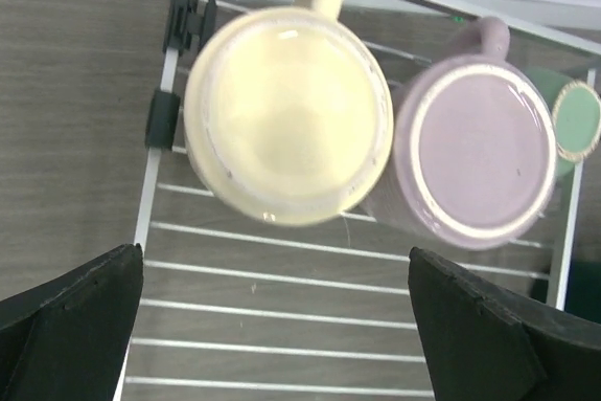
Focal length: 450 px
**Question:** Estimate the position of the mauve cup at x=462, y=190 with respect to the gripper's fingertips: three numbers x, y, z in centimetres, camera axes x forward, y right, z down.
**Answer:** [8.7, 9.7, -2.5]

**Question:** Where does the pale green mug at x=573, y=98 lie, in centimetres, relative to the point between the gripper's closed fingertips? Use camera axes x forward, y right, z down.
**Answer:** [13.2, 18.6, -8.4]

